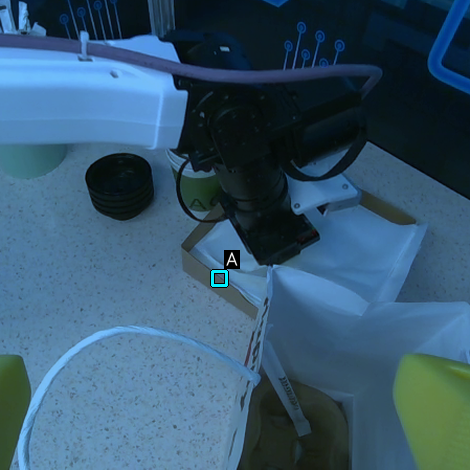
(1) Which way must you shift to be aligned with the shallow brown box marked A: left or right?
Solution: right
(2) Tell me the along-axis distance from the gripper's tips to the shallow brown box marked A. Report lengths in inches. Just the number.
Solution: 12.8
